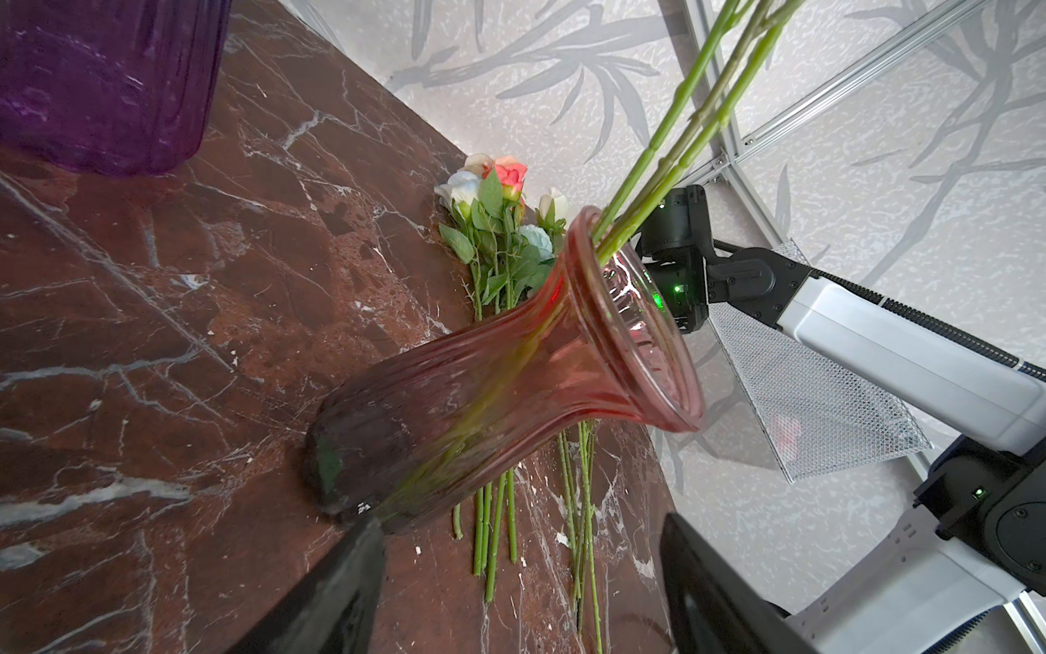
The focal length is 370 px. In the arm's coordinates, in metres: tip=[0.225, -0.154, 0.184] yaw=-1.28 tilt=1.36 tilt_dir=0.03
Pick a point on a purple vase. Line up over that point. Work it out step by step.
Purple vase: at (107, 66)
Where the gripper would land: (229, 619)
Error right in the image ≈ -0.166 m
Error up in the image ≈ 0.172 m
Image right, in the arm's axes = (cos(yaw), sin(yaw)) = (cos(-1.28), sin(-1.28)) = (0.287, -0.958)
Image up, in the arm's axes = (-sin(yaw), cos(yaw)) = (0.958, 0.287)
Move = error right · image right + error up · image up = -0.166 · (0.287, -0.958) + 0.172 · (0.958, 0.287) = (0.117, 0.208) m
New position = tip + move = (0.225, -0.154) + (0.117, 0.208) = (0.342, 0.054) m
Distance to move = √(0.117² + 0.208²) = 0.239 m
Lined up before moving (within 0.02 m)? 0.239 ≥ 0.02, so no
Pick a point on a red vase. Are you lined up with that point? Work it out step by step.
Red vase: at (423, 428)
Where the gripper would land: (229, 619)
Error right in the image ≈ 0.019 m
Error up in the image ≈ 0.065 m
Image right, in the arm's axes = (cos(yaw), sin(yaw)) = (cos(-1.28), sin(-1.28)) = (0.287, -0.958)
Image up, in the arm's axes = (-sin(yaw), cos(yaw)) = (0.958, 0.287)
Move = error right · image right + error up · image up = 0.019 · (0.287, -0.958) + 0.065 · (0.958, 0.287) = (0.068, 0.000) m
New position = tip + move = (0.225, -0.154) + (0.068, 0.000) = (0.293, -0.154) m
Distance to move = √(0.068² + 0.000²) = 0.068 m
Lined up (within 0.02 m)? 0.068 ≥ 0.02, so no
